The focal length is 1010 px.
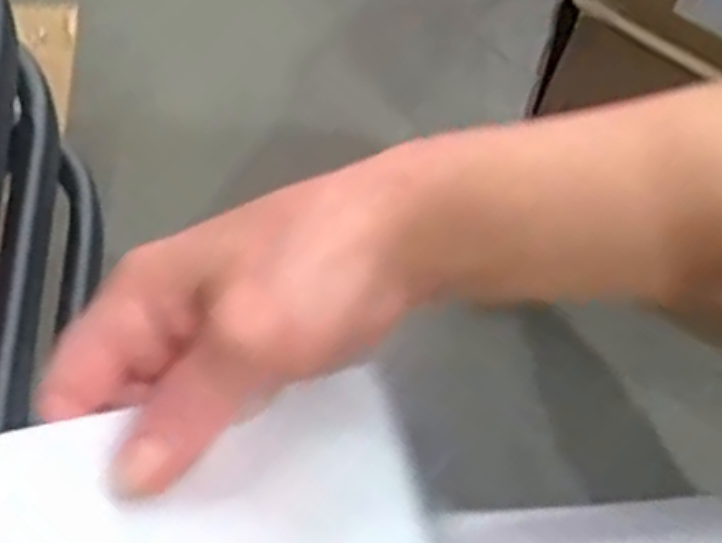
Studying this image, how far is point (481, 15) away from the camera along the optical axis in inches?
35.27

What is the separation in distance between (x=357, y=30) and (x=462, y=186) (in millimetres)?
637

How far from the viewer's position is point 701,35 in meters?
0.531

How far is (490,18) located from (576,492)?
16.17 inches

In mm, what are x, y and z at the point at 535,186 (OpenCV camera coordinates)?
(48, -24, 297)

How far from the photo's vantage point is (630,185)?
29.8cm

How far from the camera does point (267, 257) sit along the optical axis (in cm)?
26.9

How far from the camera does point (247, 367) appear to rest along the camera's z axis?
10.44 inches

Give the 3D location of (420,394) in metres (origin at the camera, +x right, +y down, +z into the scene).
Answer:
(0.038, 0.083, 0.704)

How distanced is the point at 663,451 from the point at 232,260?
521 millimetres

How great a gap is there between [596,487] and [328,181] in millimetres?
485

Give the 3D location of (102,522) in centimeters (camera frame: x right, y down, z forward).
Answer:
(-7.0, 6.8, 26.9)

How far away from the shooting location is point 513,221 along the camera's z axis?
301mm

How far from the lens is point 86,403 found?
279mm

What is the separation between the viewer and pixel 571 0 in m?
0.570

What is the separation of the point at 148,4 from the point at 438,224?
711 mm

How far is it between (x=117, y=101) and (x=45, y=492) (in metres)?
0.585

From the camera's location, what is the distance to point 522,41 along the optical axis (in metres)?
0.906
